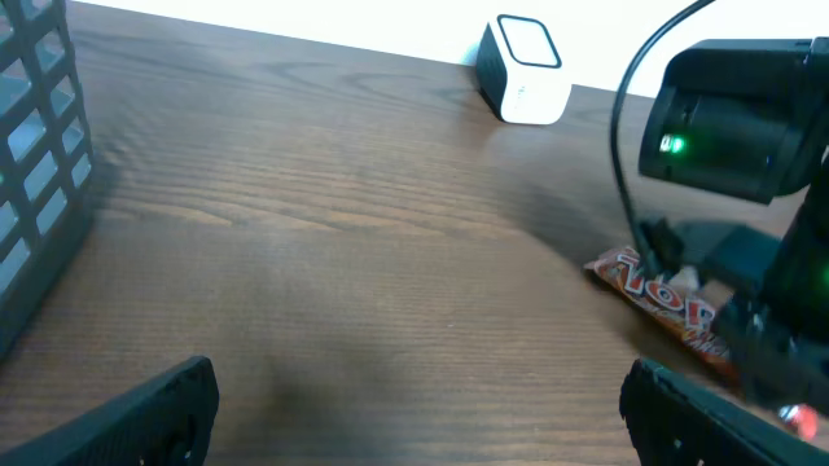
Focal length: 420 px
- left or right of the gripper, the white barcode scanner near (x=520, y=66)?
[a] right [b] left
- [a]
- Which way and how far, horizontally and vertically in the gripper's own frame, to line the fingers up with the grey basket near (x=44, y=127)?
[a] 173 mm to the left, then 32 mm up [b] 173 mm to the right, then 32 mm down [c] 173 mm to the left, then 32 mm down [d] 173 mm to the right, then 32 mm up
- [a]
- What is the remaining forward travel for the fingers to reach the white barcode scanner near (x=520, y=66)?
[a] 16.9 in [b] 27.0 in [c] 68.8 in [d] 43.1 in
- [a]
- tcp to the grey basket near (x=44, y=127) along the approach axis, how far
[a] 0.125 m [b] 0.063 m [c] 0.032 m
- [a]
